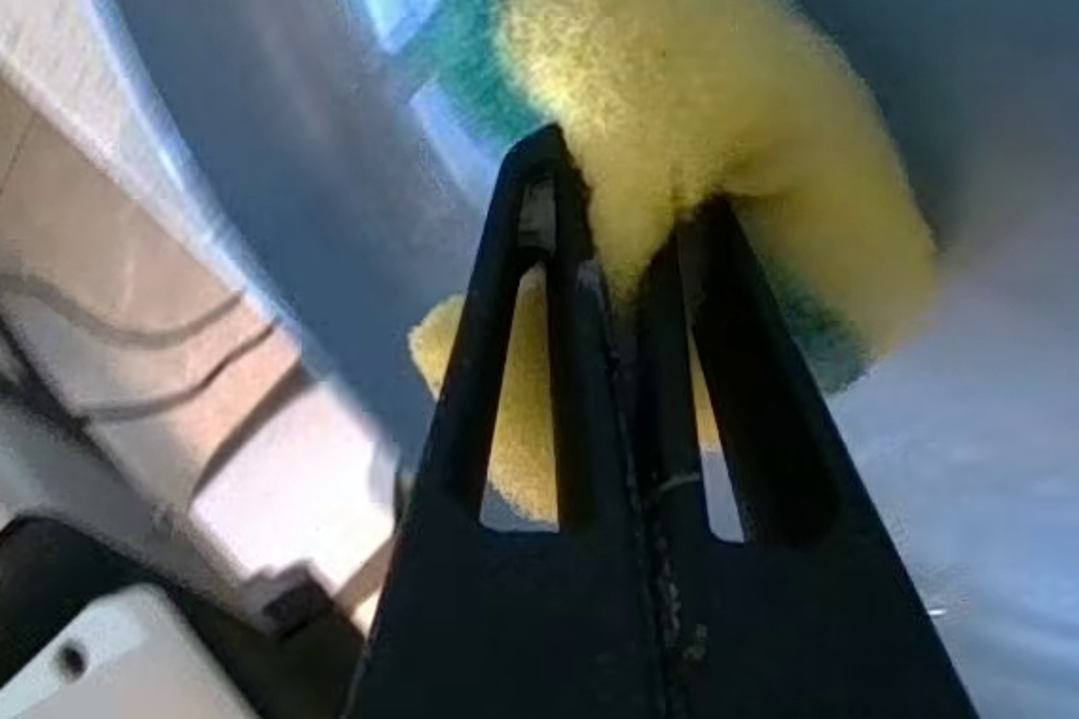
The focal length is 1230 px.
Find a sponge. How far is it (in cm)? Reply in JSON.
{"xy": [613, 36], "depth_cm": 12.4}
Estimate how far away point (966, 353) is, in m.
0.16
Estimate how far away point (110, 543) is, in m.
0.37
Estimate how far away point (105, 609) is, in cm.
35.6
